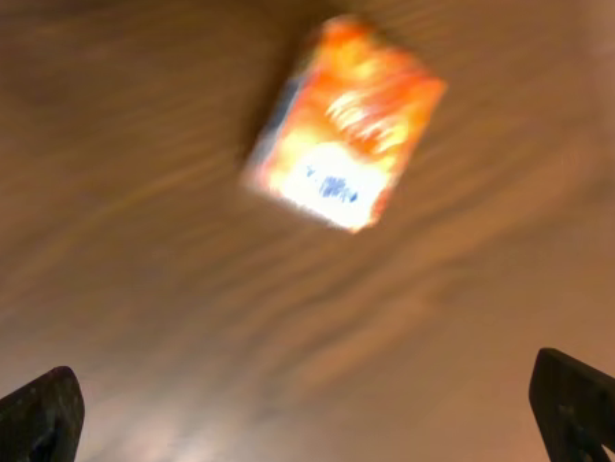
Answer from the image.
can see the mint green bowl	No.
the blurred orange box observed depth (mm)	179
